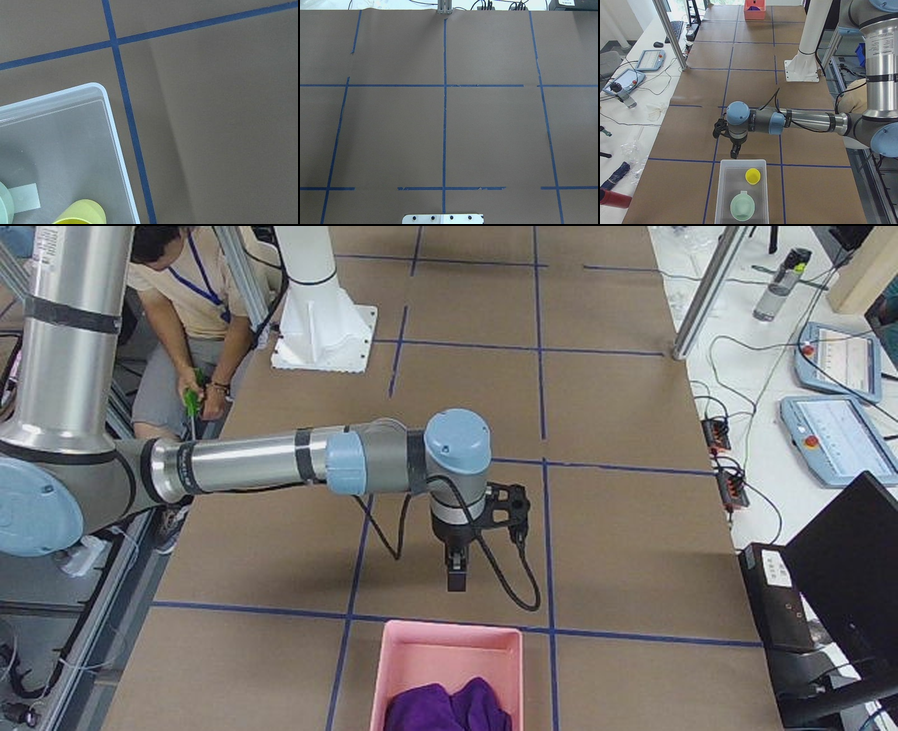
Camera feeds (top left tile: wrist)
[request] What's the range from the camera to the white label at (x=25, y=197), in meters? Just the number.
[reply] 0.365
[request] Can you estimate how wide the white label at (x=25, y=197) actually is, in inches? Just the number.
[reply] 1.4
